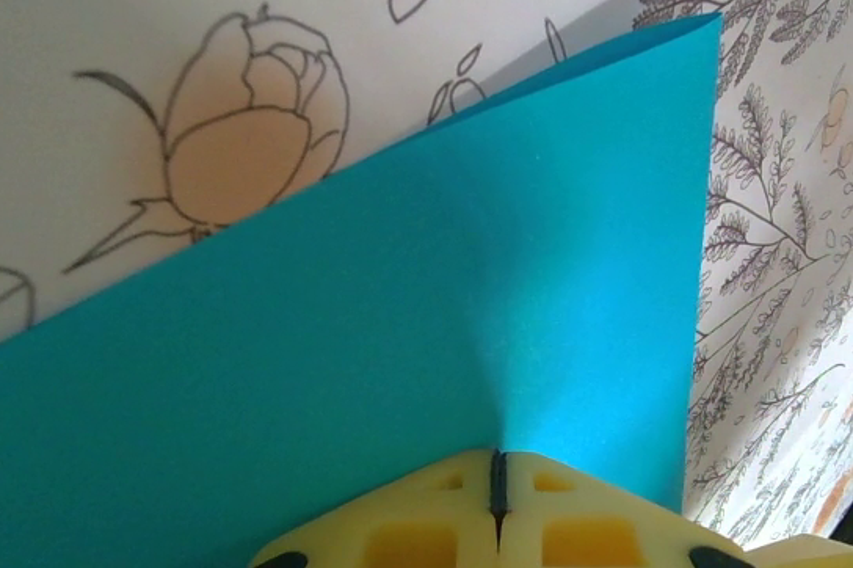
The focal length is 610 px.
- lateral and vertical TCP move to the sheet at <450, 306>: 0.6 cm to the left, then 3.4 cm up
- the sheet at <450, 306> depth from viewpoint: 7.4 cm
